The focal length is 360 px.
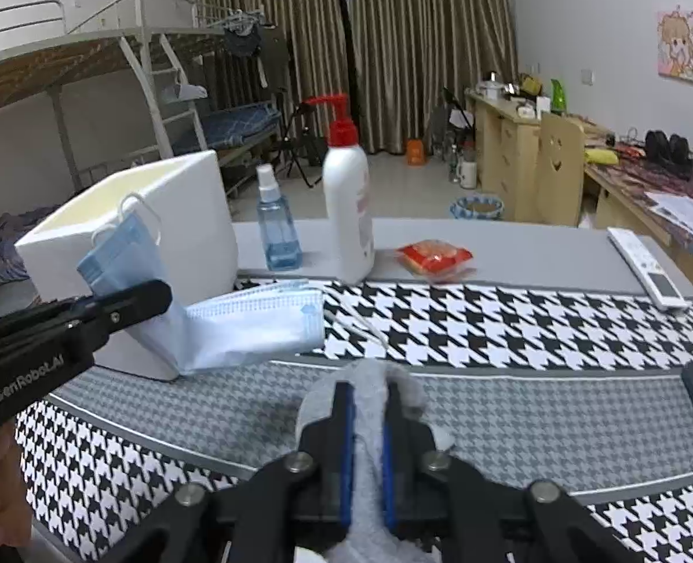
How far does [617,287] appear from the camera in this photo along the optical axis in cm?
33.5

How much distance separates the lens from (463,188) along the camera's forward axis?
2.648m

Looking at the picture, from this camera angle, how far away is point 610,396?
22.2cm

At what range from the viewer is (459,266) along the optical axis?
375 millimetres

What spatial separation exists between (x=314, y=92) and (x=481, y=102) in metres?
1.936

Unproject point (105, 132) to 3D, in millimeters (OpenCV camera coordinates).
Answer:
(-2009, -1256, 2255)

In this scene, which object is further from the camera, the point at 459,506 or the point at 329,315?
the point at 329,315

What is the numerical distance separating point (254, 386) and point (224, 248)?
0.542ft

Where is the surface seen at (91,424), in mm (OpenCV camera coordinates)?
(-246, 131, 253)

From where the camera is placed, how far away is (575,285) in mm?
348

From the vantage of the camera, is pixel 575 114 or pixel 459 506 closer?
pixel 459 506

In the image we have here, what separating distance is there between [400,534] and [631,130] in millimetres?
1737

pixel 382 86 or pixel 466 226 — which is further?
pixel 382 86

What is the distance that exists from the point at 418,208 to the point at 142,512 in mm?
2391

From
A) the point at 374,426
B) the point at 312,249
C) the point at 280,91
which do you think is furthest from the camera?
the point at 280,91

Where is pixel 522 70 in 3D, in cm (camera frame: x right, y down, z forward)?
(165.0, -206.8, 266.4)

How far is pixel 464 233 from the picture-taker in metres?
0.464

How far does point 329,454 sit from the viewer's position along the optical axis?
0.263 ft

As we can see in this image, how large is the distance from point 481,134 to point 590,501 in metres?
2.738

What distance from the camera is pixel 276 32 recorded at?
2988 millimetres

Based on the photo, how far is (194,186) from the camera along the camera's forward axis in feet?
1.031

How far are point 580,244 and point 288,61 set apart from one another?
12.266 feet

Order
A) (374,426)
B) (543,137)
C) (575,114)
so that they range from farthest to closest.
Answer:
(575,114)
(543,137)
(374,426)
